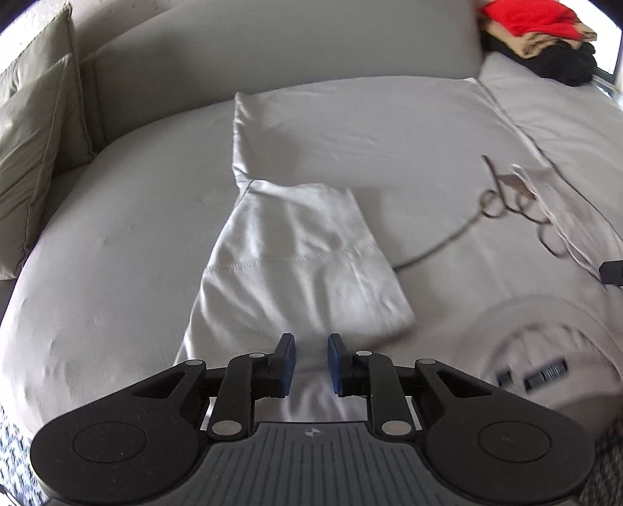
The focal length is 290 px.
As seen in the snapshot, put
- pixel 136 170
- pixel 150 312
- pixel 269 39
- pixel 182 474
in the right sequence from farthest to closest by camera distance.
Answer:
1. pixel 269 39
2. pixel 136 170
3. pixel 150 312
4. pixel 182 474

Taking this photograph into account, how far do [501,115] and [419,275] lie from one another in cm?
37.1

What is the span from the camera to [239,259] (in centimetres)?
19.4

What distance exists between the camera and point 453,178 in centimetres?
24.7

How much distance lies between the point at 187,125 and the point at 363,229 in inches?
15.28

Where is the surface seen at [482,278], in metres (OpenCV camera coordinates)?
(0.115, 0.002, 0.175)

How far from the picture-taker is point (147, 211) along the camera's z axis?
0.278m

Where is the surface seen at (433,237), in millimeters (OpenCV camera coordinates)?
(90, -28, 204)

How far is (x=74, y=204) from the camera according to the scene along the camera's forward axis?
342 mm

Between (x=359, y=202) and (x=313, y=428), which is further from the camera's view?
(x=359, y=202)

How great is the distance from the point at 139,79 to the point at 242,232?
1.854 ft

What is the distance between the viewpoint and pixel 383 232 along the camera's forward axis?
0.213 meters

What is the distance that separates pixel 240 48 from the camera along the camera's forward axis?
41.8 centimetres

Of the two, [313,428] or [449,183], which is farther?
[449,183]

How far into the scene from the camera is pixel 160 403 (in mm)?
65

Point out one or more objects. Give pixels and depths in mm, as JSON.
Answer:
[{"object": "white T-shirt", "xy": [389, 155], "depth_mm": 278}]

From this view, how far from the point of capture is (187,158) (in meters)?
0.335

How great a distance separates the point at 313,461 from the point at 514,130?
46.4 centimetres
